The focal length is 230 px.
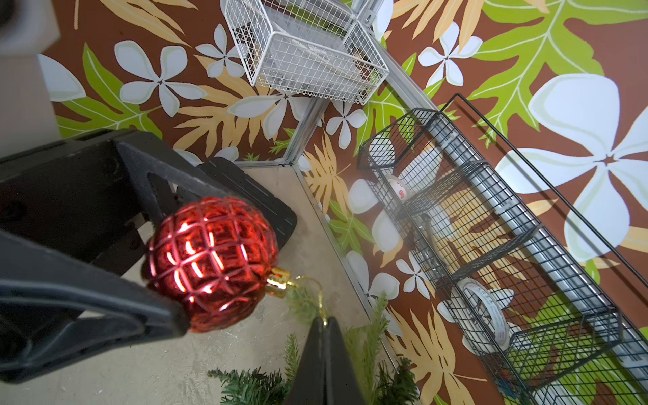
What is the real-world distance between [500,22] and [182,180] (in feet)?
1.548

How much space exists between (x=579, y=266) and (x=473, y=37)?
344 millimetres

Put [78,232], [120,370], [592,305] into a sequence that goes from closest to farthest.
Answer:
[78,232] < [592,305] < [120,370]

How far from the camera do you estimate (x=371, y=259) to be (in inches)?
23.54

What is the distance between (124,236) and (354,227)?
540 millimetres

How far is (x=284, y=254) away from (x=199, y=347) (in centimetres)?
23.2

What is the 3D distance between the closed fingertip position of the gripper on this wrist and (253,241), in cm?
4.6

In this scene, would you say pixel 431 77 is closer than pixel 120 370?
No

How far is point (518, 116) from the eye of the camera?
338 millimetres

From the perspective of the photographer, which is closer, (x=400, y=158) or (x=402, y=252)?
(x=400, y=158)

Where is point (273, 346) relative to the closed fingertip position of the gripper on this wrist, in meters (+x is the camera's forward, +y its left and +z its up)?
(0.339, 0.095, -0.207)

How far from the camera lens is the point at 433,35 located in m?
0.413

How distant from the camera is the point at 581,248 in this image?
0.308 metres

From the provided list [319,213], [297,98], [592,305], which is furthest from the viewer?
[319,213]

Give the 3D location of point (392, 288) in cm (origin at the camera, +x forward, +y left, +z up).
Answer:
(55.8, -17.2, -19.9)

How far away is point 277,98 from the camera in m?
0.587

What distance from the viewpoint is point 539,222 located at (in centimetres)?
31.2

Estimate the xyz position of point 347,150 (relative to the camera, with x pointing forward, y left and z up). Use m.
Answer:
(0.610, -0.068, 0.129)

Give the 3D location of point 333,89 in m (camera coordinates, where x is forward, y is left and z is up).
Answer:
(0.425, -0.021, 0.195)

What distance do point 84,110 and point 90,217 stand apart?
453 millimetres

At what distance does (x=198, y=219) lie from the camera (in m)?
0.087

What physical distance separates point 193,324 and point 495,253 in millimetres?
427

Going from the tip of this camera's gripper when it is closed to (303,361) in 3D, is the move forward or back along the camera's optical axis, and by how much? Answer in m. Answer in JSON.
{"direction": "back", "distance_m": 0.025}

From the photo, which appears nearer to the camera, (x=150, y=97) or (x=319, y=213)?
(x=150, y=97)

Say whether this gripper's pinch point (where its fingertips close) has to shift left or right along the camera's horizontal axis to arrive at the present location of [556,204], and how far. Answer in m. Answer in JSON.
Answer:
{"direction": "right", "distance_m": 0.330}

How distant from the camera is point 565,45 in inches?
11.57

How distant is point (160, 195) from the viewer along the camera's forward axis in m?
0.131
